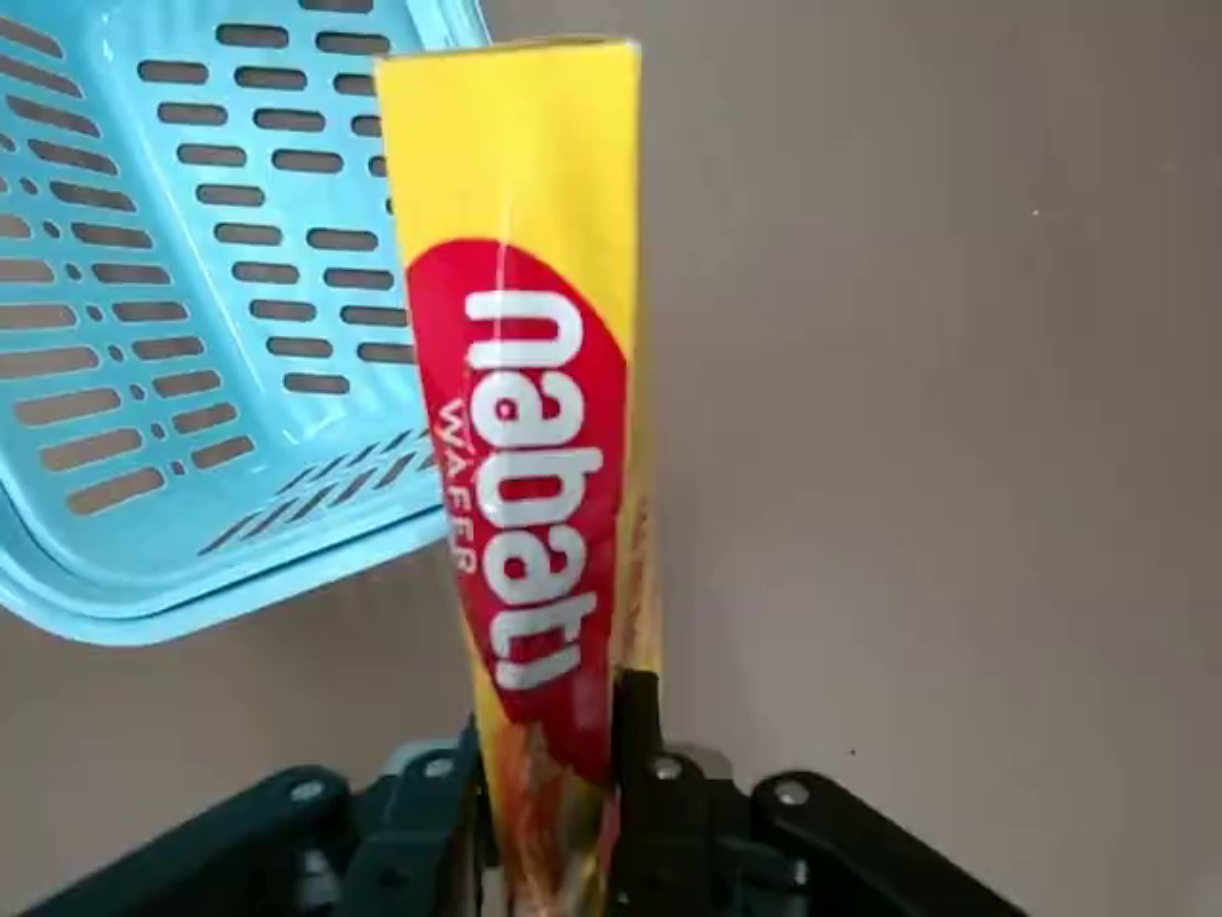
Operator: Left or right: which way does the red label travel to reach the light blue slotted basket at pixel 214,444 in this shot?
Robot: Left.
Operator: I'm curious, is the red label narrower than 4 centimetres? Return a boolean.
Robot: True
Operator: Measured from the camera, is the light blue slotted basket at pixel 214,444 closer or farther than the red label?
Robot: Farther.
